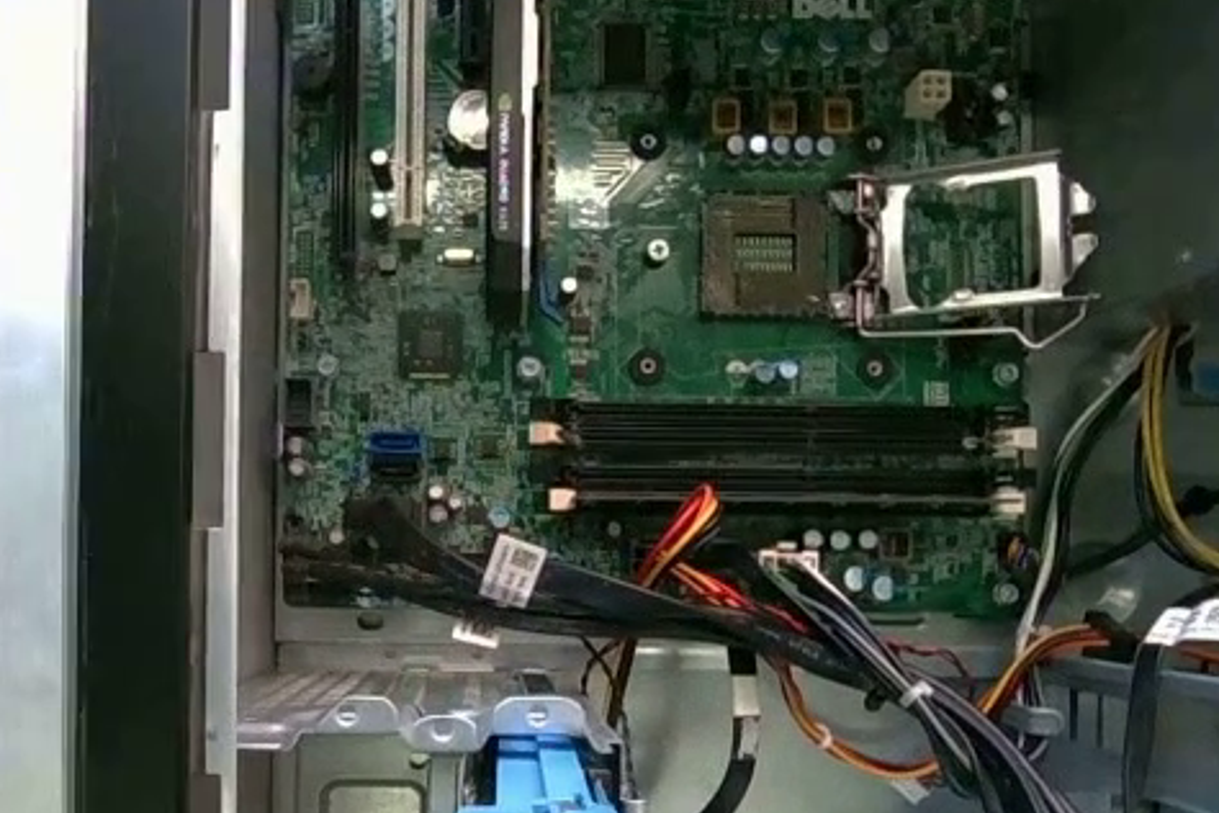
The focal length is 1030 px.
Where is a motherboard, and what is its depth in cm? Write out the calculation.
Position in the image: (590, 155)
Opposite edges: (289, 271), (1037, 271)
Size in pixels = 1037 - 289 = 748 px
Physical size ≈ 24.0 cm
Depth = focal length × physical size / size in pixels = 1030 × 24.0 / 748 = 33.0 cm
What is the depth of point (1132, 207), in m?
0.29
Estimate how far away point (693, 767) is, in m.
0.35
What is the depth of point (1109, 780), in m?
0.28
